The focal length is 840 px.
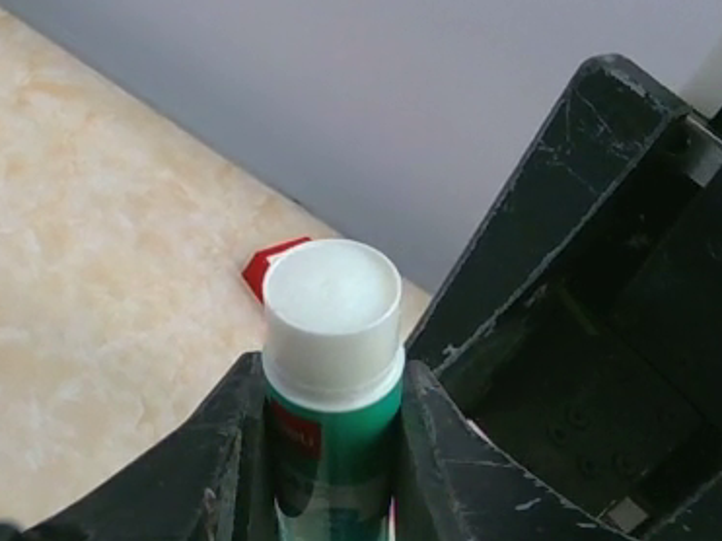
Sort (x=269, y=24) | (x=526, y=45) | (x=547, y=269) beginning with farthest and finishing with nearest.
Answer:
(x=269, y=24) → (x=526, y=45) → (x=547, y=269)

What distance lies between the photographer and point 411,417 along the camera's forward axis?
0.381ft

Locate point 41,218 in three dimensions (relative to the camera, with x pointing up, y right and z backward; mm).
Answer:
(40, -251, -650)

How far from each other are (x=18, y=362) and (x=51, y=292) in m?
0.07

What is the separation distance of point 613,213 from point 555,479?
0.07m

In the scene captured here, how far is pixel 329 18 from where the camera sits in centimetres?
76.3

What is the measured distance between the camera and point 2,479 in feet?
1.68

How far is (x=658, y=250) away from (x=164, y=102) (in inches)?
28.95

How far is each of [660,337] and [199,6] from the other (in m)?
0.70

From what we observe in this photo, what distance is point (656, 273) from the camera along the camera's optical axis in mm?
175

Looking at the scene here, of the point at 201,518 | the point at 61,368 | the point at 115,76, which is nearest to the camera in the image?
the point at 201,518

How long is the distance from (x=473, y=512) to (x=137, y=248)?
0.63 metres

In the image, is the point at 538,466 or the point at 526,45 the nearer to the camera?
the point at 538,466

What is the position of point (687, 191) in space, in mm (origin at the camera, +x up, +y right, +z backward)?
(16, 67, -175)

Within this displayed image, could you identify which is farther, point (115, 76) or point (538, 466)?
point (115, 76)

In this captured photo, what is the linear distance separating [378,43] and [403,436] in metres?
0.69

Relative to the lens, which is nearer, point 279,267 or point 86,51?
point 279,267

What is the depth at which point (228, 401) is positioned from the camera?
0.12m

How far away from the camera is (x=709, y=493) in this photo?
0.15 m

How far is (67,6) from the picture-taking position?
83.0cm

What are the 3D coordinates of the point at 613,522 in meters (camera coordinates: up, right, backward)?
(-0.058, 0.058, -0.194)

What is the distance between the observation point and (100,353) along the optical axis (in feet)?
1.97

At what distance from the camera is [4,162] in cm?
66.7
